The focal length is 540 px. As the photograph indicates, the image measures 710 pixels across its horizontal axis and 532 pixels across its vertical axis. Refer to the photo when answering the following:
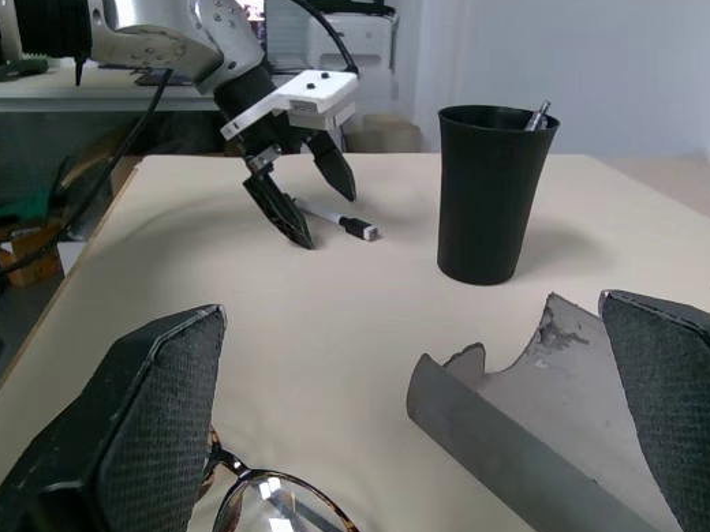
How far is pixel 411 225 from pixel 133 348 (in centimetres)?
42.3

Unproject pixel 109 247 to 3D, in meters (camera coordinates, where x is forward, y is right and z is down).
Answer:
(0.431, -0.196, -0.015)

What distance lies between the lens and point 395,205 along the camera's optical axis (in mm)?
526

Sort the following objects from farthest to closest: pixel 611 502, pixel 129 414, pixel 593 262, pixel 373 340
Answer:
pixel 593 262, pixel 373 340, pixel 611 502, pixel 129 414

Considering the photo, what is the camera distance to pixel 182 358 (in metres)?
0.079

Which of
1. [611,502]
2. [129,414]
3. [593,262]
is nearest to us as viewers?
[129,414]

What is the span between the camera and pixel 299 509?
0.216 metres

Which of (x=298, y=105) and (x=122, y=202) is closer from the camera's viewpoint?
(x=298, y=105)

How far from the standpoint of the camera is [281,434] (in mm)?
255

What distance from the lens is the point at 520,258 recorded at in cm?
43.7

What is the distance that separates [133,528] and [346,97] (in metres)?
0.370

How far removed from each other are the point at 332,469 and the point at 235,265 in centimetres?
21.2

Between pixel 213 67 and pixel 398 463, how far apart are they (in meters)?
0.316

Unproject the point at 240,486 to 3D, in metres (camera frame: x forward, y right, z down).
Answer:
(0.202, -0.043, 0.084)

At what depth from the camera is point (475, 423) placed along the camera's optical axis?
0.750 feet

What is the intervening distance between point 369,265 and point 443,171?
9.0cm

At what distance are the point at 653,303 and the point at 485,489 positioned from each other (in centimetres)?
16.9

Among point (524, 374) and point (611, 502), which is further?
point (524, 374)

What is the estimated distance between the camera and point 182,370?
0.079 meters

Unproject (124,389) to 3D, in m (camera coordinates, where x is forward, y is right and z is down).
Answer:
(0.065, -0.028, 0.015)

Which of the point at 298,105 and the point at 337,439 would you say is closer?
the point at 337,439

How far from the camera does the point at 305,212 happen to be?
50.6 centimetres

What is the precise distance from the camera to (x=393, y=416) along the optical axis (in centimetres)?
26.8
